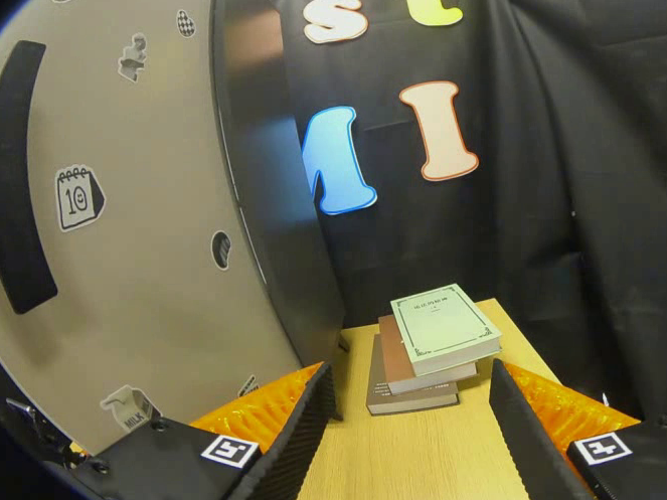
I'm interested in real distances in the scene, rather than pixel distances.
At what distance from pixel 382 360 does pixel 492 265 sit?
1.355 feet

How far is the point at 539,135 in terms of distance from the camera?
1.943 feet

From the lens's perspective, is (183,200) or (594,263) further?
(594,263)

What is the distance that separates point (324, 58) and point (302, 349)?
786 mm

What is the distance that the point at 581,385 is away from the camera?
0.615 metres

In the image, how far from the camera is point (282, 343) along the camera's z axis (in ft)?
1.254

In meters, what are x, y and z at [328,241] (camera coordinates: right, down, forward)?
(-0.013, -0.023, 0.804)

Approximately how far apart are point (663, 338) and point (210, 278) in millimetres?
835

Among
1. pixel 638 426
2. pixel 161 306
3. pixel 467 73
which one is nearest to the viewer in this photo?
pixel 638 426

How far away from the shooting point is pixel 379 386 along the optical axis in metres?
0.505

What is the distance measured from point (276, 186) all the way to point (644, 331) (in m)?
0.824

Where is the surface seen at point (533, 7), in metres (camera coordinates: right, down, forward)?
(0.454, -0.712, 0.457)

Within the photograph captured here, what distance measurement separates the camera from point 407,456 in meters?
0.360

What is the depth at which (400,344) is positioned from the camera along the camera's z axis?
0.560 metres

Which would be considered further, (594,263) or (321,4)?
(321,4)

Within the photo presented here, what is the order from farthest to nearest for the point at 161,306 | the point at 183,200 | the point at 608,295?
the point at 608,295
the point at 183,200
the point at 161,306

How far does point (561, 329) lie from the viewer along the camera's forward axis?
66.4 cm

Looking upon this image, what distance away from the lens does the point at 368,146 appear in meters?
0.743

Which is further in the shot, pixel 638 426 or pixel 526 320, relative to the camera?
pixel 526 320

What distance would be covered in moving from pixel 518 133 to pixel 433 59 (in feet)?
1.043

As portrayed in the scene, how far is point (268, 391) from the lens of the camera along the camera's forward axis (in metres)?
0.122

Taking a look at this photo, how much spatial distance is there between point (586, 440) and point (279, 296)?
0.367m

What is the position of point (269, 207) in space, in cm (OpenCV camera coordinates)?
(-9.0, -6.4, 42.8)
